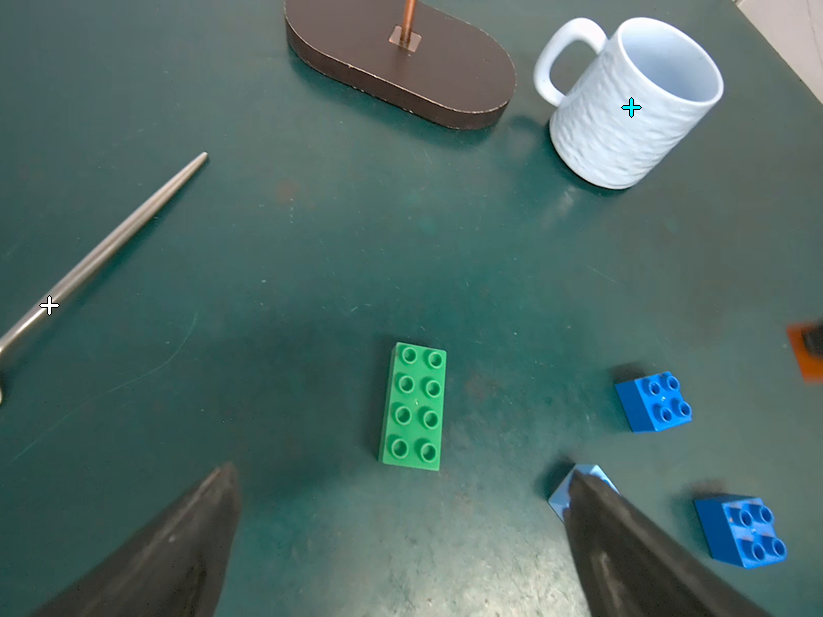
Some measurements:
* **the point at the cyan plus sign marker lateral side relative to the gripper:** Right.
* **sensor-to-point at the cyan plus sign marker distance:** 0.260 m.
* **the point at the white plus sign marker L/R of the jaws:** Left.
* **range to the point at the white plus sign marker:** 0.192 m.
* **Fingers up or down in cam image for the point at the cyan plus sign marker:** Up.
